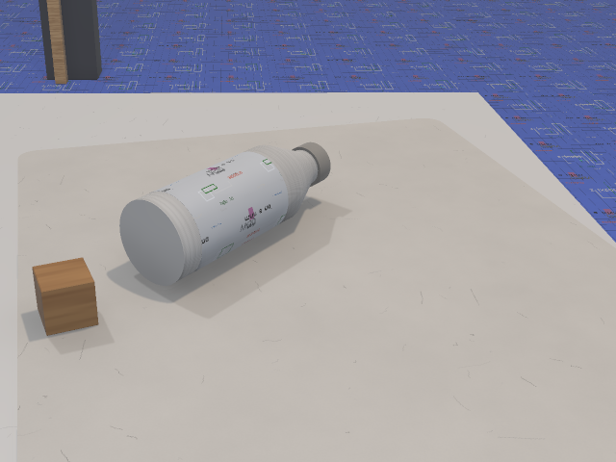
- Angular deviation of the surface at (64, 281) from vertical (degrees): 89°
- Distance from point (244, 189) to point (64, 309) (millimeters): 135mm
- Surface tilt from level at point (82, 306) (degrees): 90°
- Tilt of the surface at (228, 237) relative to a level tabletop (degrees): 85°
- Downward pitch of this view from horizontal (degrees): 27°
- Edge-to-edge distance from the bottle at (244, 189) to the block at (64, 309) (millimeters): 38mm
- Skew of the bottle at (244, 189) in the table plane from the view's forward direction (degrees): 35°
